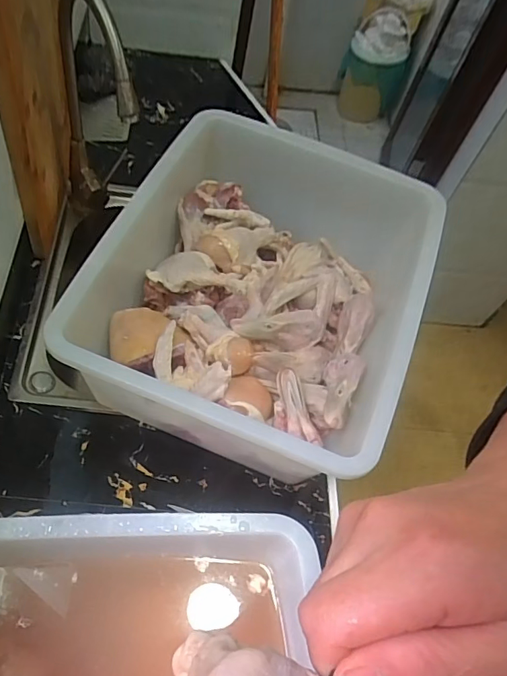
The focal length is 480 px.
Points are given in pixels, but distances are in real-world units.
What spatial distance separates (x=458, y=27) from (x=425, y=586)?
161.3cm

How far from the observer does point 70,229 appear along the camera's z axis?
845 mm

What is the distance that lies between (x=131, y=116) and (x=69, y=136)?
0.719 ft

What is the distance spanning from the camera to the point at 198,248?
755 millimetres

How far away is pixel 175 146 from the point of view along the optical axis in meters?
0.725

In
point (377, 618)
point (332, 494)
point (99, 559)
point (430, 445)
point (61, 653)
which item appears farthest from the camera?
point (430, 445)

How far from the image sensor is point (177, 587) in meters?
0.428

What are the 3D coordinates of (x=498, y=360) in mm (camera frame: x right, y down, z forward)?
(760, 114, 1731)

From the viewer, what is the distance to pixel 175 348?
0.633 m

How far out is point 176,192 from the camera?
759 millimetres

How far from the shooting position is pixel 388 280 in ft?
2.610

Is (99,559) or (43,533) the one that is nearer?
(43,533)

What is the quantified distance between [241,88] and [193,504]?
99.9cm

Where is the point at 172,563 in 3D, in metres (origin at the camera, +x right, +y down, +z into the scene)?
(-0.081, 0.228, 0.440)

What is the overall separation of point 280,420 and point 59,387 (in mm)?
307

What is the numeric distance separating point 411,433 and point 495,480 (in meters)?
1.411

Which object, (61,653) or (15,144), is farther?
(15,144)

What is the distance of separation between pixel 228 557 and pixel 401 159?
1733mm

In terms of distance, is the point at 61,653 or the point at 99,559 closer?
the point at 61,653

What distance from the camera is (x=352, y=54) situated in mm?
1927

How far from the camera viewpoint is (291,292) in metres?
0.704

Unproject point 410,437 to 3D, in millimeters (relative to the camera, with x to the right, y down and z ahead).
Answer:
(462, 327, 1536)

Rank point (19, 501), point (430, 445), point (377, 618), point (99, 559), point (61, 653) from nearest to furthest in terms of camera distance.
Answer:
point (377, 618) → point (61, 653) → point (99, 559) → point (19, 501) → point (430, 445)
